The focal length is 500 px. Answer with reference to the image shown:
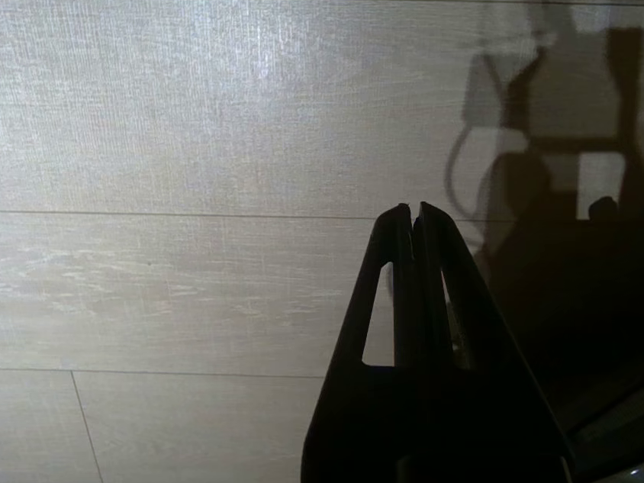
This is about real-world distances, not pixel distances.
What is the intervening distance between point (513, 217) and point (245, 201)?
0.261 meters

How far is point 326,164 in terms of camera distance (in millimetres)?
467

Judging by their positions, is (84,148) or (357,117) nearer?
(357,117)

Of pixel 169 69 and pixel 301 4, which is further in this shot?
pixel 169 69

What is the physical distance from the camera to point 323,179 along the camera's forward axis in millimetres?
474

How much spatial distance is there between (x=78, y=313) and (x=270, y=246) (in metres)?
0.233

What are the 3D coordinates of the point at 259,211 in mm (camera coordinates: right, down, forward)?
(-59, -29, 493)

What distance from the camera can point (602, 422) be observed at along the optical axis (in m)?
0.318

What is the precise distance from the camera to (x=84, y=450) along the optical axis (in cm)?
66.1

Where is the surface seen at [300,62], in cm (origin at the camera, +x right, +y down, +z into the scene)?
(-1.8, -15.6, 43.4)

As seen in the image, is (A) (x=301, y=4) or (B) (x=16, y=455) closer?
(A) (x=301, y=4)

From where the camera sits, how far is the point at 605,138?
429 millimetres

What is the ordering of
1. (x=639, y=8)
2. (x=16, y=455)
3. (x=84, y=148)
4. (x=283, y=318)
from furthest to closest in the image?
(x=16, y=455) > (x=283, y=318) > (x=84, y=148) > (x=639, y=8)

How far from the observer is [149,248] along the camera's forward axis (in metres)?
0.523

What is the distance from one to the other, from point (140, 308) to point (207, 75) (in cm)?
26.1

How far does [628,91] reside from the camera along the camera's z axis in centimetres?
41.0

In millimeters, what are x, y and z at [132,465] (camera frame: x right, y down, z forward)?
(-242, 289, 664)

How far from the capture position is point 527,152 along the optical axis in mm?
442

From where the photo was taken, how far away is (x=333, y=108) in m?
0.447

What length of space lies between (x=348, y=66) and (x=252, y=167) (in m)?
0.129

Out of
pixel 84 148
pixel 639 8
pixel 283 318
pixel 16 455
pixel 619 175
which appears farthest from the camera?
pixel 16 455

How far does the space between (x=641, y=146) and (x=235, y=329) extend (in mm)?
444

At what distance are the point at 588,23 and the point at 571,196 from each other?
0.153m
